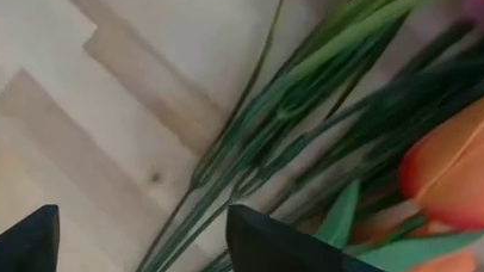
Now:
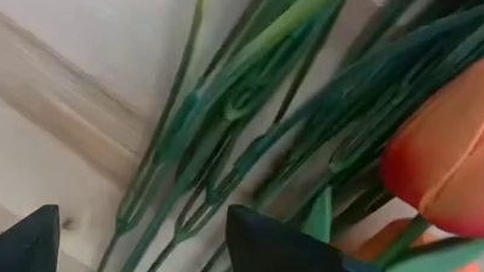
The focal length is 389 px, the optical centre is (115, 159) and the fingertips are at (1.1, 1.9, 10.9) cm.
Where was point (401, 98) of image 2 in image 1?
[431, 114]
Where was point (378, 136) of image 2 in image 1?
[409, 144]
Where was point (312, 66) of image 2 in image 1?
[359, 82]
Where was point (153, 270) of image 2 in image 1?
[210, 220]
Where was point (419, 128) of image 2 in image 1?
[426, 139]
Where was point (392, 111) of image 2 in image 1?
[422, 124]
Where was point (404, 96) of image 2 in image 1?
[435, 113]
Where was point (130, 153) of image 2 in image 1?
[209, 134]
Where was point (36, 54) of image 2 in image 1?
[153, 60]
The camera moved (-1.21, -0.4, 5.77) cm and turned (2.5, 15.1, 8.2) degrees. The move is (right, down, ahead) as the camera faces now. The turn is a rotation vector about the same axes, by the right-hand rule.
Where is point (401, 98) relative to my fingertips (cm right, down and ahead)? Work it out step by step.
In image 1: (431, 114)
Lens distortion: small
With the camera's turn undone = (431, 114) rotated by (-2.5, -15.1, -8.2) degrees = (281, 105)
Parallax in x = 281 - 401 = -120 px
Pixels from centre = 281 - 115 = 166 px
Depth = (focal length × move right - pixels from centre × move ahead) / parallax = (389 × (-1.21) - 166 × 5.77) / (-120) = (-470.69 - 957.82) / (-120) = -1428.51 / (-120) = 11.9 cm
Right of the camera ≈ 8.9 cm
Down from the camera ≈ -1.9 cm
Offset = (right, down, depth) - fingertips = (8.9, -1.9, 11.9) - (1.1, 1.9, 10.9) = (7.8, -3.8, 1.0) cm
Between the fingers? no
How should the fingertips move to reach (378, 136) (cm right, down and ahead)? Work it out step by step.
In image 1: (409, 144)
Lens distortion: small
With the camera's turn undone = (409, 144) rotated by (-2.5, -15.1, -8.2) degrees = (269, 133)
Parallax in x = 269 - 378 = -109 px
Pixels from centre = 269 - 115 = 154 px
Depth = (focal length × move right - pixels from centre × move ahead) / parallax = (389 × (-1.21) - 154 × 5.77) / (-109) = (-470.69 - 888.58) / (-109) = -1359.27 / (-109) = 12.5 cm
Right of the camera ≈ 8.6 cm
Down from the camera ≈ -0.7 cm
Offset = (right, down, depth) - fingertips = (8.6, -0.7, 12.5) - (1.1, 1.9, 10.9) = (7.5, -2.6, 1.6) cm
Between the fingers? no
